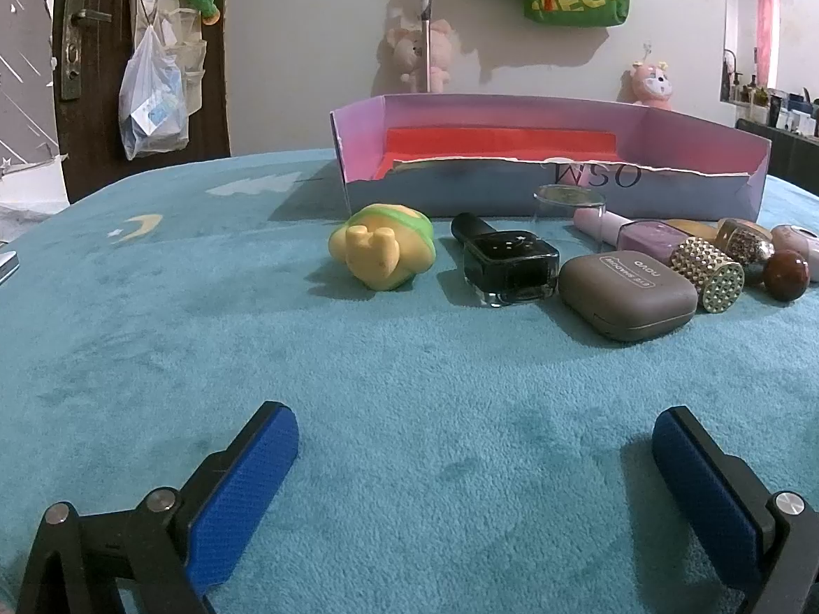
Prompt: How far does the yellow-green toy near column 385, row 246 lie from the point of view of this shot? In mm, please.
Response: approximately 168 mm

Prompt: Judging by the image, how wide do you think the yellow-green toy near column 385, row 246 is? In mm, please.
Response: approximately 40 mm

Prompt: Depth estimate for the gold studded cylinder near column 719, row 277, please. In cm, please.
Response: approximately 16.4 cm

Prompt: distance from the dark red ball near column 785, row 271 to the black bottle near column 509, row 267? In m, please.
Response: approximately 0.141 m

